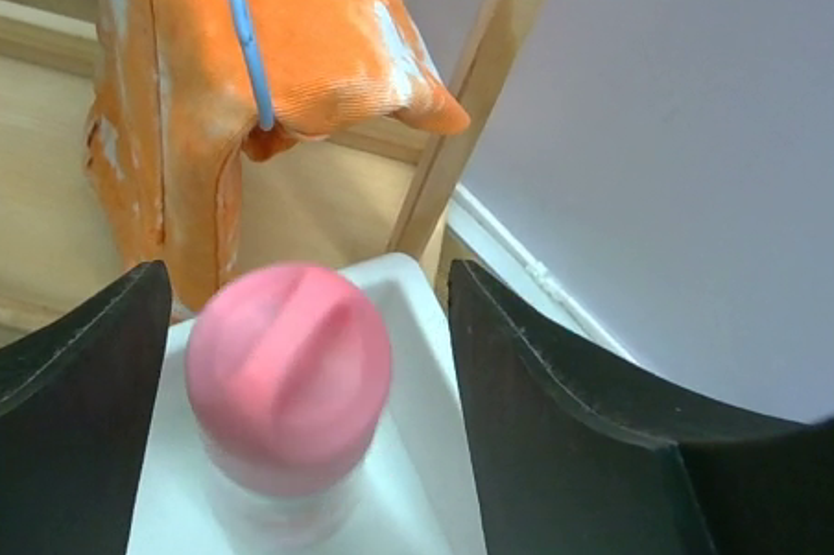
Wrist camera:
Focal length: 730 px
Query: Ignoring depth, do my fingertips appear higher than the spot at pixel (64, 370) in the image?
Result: yes
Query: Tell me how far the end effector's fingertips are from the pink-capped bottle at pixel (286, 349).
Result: 1.8 cm
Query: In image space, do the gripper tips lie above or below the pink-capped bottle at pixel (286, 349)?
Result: above
